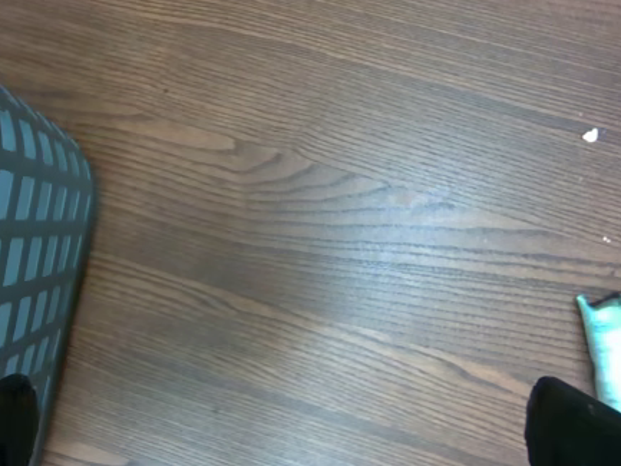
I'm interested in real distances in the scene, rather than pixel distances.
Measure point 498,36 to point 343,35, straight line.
roughly 12.6cm
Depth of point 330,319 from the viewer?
Roughly 38.8cm from the viewpoint.
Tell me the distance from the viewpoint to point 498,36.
Around 39.3cm.
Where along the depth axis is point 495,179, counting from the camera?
Its depth is about 39.2cm.
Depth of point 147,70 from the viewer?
Point 147,70 sits about 38.5cm away.
